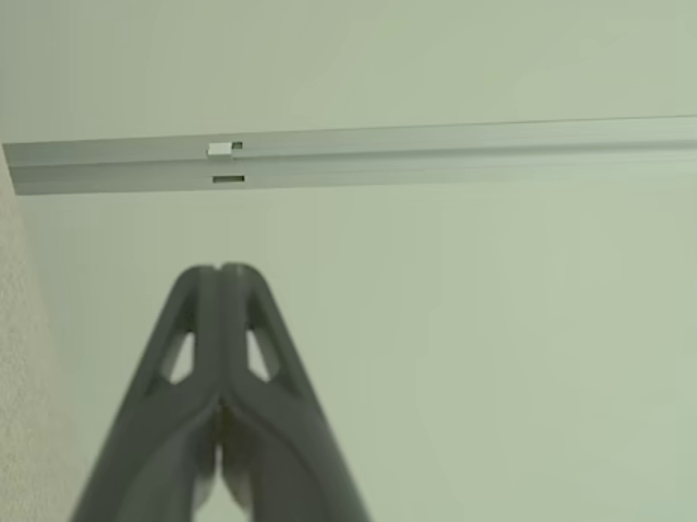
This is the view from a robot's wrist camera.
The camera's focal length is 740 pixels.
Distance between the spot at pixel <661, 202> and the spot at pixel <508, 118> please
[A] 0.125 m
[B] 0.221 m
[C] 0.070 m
[B]
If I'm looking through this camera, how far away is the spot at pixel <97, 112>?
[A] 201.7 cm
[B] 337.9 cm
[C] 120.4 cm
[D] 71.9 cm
[D]
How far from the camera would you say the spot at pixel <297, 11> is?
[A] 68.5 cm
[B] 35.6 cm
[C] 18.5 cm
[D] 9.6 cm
[A]
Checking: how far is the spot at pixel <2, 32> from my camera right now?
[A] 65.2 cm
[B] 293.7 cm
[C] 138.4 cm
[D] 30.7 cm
[A]
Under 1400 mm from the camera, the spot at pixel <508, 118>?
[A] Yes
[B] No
[A]
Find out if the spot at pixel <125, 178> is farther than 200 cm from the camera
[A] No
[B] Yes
[A]
